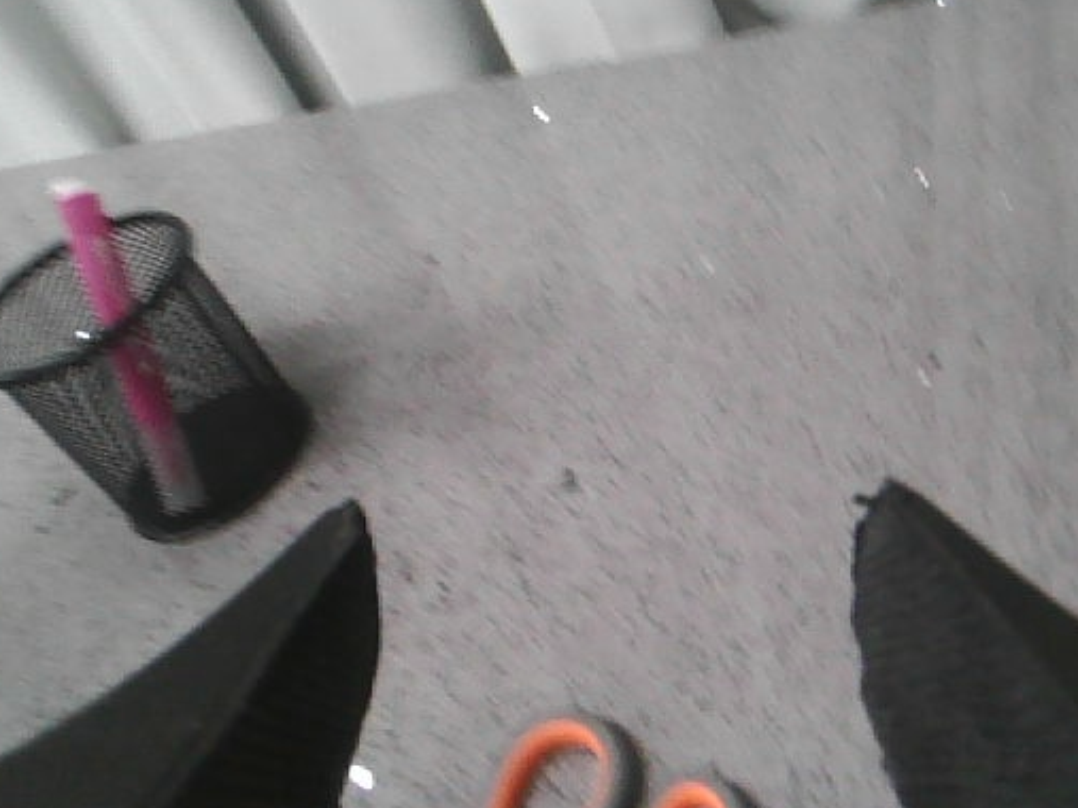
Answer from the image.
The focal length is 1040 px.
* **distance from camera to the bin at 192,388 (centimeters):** 40.2
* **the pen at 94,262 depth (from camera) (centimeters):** 38.7
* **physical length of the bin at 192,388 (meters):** 0.127
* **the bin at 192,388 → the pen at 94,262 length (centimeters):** 5.8
